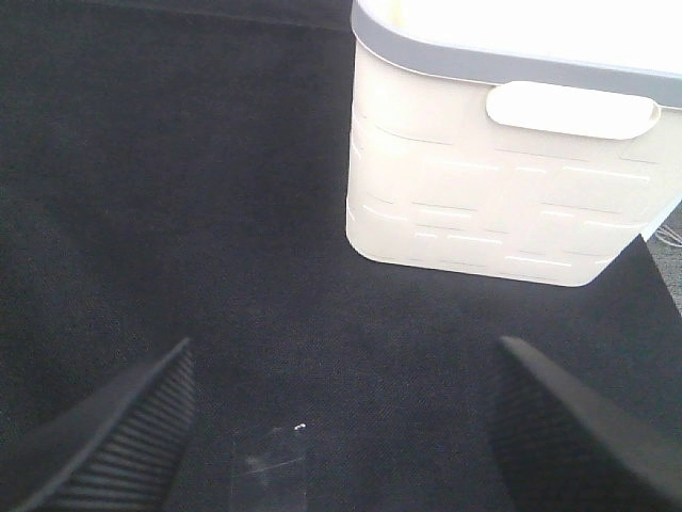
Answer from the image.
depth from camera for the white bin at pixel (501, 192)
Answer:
352 mm.
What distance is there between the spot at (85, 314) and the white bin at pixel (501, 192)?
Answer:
299 mm.
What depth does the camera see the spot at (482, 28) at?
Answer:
543 mm.
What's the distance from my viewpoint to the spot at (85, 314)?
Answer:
379 mm.
